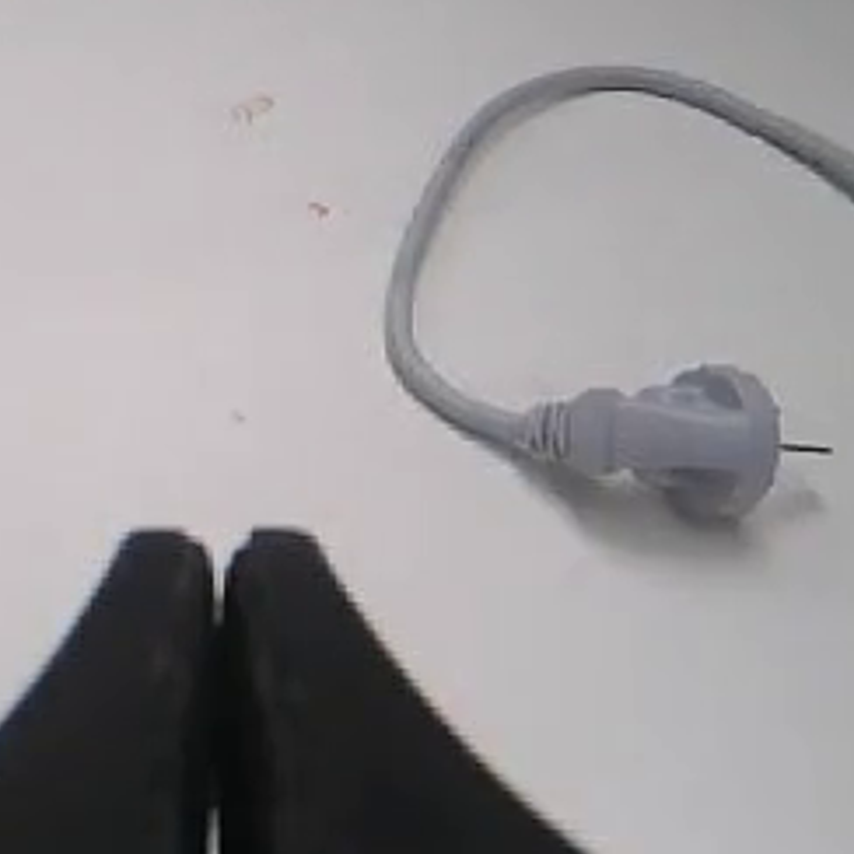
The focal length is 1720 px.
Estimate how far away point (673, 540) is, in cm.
40.1
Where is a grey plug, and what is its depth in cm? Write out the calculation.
Pixel: (698, 439)
Endpoints: (519, 444), (778, 444)
Apparent size = 778 − 519 = 259 px
Actual size ≈ 6.2 cm
Depth = focal length × actual size / apparent size = 1720 × 6.2 / 259 = 41.2 cm
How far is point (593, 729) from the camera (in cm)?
35.9
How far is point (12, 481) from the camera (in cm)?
44.4
